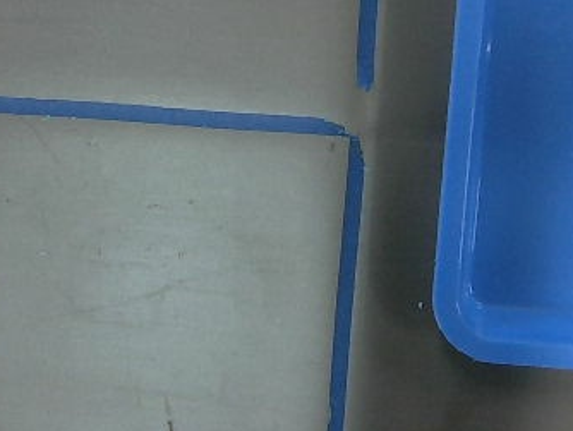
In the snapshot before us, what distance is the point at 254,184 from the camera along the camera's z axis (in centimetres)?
47.3

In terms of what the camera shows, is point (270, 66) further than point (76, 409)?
No

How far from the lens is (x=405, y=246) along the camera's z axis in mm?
474

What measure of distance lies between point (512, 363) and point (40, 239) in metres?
0.29

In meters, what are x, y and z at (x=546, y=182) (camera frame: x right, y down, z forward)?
(0.150, -0.019, 0.460)

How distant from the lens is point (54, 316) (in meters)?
0.50

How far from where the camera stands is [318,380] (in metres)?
0.49

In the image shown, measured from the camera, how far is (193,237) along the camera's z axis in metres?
0.48

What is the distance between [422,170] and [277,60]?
0.11 meters

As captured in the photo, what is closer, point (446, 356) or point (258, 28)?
point (258, 28)

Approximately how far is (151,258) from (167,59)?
4.74 inches

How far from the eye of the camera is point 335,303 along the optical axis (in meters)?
0.48

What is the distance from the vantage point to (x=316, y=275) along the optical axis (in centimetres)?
48.1

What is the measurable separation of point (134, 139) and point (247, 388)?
168 mm

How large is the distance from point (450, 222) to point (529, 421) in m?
0.14

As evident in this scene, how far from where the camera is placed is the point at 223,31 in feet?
1.50

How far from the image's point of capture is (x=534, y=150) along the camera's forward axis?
17.96 inches

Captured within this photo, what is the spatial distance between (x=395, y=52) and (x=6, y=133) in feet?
0.78

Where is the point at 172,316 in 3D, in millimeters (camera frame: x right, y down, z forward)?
(-70, 62, 492)

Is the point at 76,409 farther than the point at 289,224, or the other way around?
the point at 76,409

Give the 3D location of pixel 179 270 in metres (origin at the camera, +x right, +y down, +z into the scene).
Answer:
(-0.065, 0.033, 0.486)
